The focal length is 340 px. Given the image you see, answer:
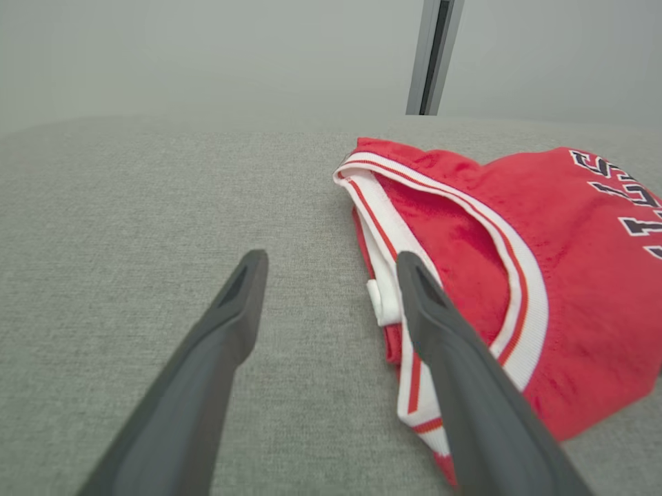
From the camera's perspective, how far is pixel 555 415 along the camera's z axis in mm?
126

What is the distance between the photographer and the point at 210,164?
29.0 cm

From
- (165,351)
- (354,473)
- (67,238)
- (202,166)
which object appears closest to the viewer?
(354,473)

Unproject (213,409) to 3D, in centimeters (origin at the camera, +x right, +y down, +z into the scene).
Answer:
(-2.3, 3.2, 6.9)

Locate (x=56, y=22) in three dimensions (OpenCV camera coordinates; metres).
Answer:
(-0.494, -0.405, 0.583)

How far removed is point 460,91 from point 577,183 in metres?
0.584

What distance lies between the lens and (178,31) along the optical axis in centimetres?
59.8

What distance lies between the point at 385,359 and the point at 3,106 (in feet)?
3.118

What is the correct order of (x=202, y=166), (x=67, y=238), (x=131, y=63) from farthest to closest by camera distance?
(x=131, y=63) → (x=202, y=166) → (x=67, y=238)

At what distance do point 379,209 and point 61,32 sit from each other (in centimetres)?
75.1

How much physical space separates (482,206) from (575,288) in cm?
6.2

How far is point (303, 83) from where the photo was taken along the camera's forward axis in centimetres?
66.4

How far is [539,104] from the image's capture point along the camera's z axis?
2.284ft

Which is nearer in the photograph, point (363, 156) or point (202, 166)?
point (363, 156)

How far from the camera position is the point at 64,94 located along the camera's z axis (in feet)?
2.206

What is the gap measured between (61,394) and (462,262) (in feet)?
0.629

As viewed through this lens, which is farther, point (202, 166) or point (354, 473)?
point (202, 166)

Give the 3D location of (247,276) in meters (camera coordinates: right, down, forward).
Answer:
(-0.022, 0.007, 0.091)

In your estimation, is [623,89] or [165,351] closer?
[165,351]

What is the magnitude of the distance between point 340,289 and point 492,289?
0.076 meters

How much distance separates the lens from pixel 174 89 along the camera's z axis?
66.8 centimetres

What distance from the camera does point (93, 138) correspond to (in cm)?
35.1

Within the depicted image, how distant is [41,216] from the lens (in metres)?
0.237
